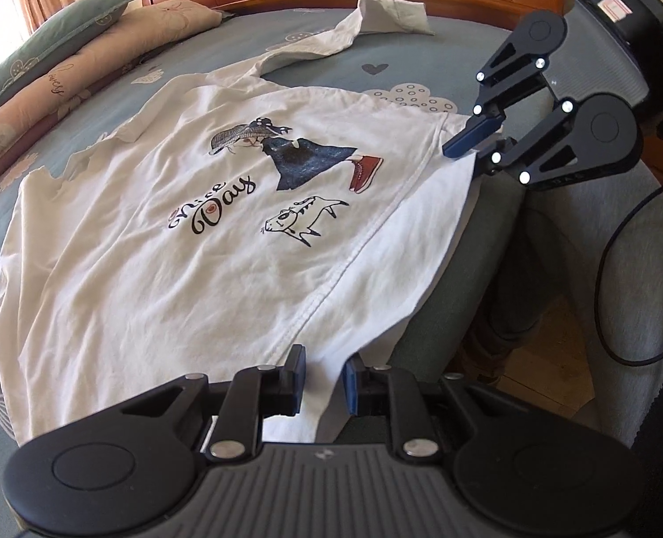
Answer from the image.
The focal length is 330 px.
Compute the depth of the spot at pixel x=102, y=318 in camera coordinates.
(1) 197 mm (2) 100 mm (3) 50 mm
1
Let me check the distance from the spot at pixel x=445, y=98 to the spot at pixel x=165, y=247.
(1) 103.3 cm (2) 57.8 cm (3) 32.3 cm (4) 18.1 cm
3
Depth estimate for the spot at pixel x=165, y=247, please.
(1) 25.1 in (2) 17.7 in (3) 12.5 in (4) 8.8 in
4
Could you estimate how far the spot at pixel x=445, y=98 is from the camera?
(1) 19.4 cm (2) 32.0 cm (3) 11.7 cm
2
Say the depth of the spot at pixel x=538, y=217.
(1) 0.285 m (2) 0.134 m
1
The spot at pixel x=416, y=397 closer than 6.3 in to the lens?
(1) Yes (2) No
1
